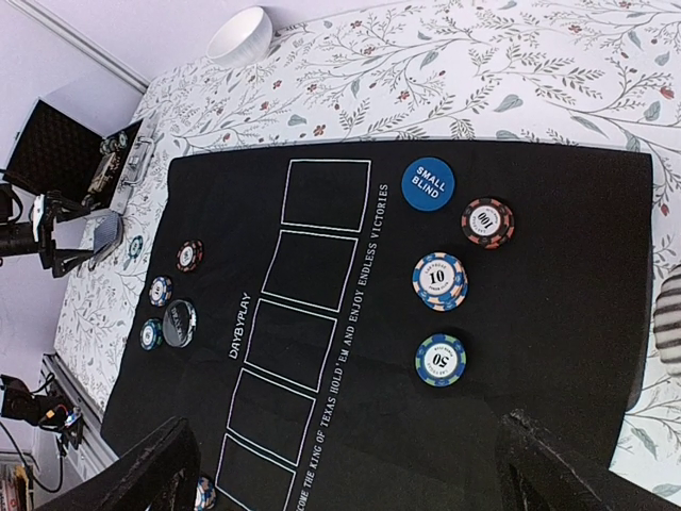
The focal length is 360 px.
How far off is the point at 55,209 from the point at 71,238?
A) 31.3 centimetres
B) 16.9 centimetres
A)
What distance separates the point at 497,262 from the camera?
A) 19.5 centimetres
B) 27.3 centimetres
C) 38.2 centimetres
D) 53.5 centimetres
B)
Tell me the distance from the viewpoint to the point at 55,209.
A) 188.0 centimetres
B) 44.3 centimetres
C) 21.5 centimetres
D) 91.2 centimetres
B)
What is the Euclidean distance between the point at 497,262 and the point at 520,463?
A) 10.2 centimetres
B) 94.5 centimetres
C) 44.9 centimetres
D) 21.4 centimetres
D)
